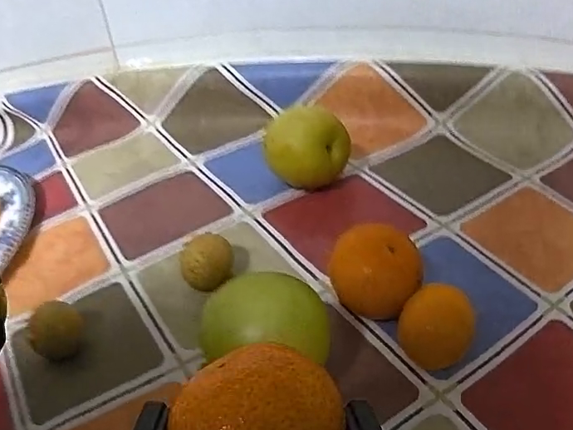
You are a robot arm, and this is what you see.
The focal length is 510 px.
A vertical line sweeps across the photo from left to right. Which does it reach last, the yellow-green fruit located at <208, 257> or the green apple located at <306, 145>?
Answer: the green apple
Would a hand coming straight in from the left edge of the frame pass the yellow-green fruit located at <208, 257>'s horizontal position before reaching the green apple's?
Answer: yes
